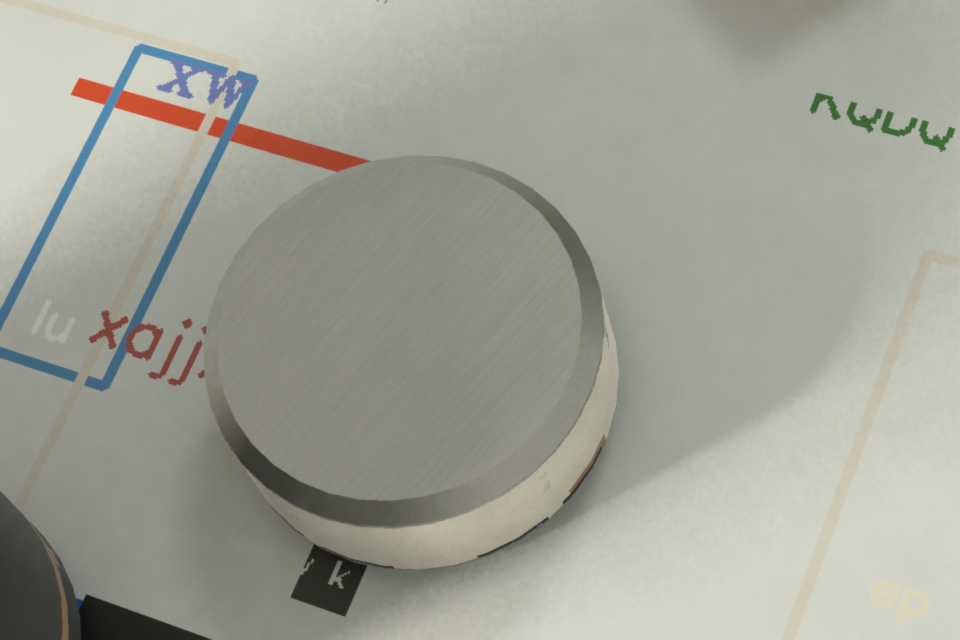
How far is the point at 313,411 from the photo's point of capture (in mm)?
495

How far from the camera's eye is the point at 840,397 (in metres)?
0.514

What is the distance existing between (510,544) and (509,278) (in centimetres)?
5.6

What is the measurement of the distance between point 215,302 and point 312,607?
0.223 feet

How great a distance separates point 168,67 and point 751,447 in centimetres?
17.2

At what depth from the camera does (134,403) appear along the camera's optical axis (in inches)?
21.34

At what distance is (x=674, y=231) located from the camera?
538 millimetres

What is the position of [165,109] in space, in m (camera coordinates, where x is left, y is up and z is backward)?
(0.075, 0.050, -0.574)

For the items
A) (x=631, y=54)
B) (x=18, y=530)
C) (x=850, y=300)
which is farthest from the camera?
(x=631, y=54)

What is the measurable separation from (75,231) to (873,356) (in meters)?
0.187

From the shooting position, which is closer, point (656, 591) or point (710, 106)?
point (656, 591)

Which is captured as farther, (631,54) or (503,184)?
(631,54)

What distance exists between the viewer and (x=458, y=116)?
0.560 metres

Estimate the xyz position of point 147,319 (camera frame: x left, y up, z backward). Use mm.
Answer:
(76, 0, -551)

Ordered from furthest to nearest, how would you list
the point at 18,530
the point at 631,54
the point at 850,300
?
the point at 631,54
the point at 850,300
the point at 18,530

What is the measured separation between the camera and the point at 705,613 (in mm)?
499

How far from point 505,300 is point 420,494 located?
4.5cm

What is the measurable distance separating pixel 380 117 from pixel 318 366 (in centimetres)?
8.6

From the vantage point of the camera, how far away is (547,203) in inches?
20.07

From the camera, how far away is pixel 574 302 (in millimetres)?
495

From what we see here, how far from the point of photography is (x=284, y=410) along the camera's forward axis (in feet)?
1.627

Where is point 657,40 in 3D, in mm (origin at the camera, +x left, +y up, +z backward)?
(-41, 65, -559)
